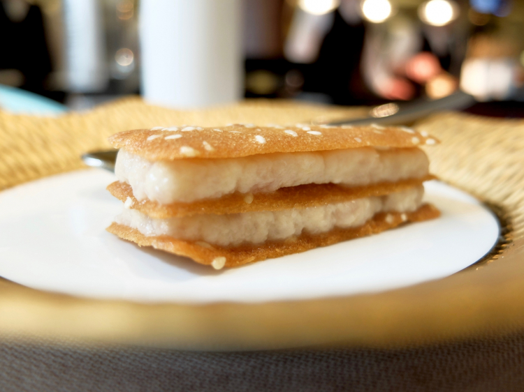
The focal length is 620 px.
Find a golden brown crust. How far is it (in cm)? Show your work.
Pixel: (272, 246)
Opposite edges: (110, 232), (439, 213)
Size in pixels = √((439 − 110)² + (232 − 213)²) = 330 px
Real size ≈ 7.7 cm
Depth = focal length × real size / size in pixels = 620 × 7.7 / 330 = 14.5 cm
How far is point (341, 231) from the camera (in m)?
0.157
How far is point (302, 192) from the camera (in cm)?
15.3
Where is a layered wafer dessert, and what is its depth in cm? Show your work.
Pixel: (264, 188)
Opposite edges: (113, 194), (432, 177)
Size in pixels = √((432 − 113)² + (194 − 177)²) = 319 px
Real size ≈ 7.5 cm
Depth = focal length × real size / size in pixels = 620 × 7.5 / 319 = 14.6 cm
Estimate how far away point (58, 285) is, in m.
0.123
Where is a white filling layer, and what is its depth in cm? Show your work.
Pixel: (265, 172)
Opposite edges: (120, 181), (427, 161)
Size in pixels = √((427 − 120)² + (181 − 161)²) = 308 px
Real size ≈ 7.2 cm
Depth = focal length × real size / size in pixels = 620 × 7.2 / 308 = 14.5 cm
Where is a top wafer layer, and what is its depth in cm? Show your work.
Pixel: (260, 141)
Opposite edges: (112, 144), (433, 138)
Size in pixels = √((433 − 112)² + (144 − 138)²) = 321 px
Real size ≈ 7.4 cm
Depth = focal length × real size / size in pixels = 620 × 7.4 / 321 = 14.3 cm
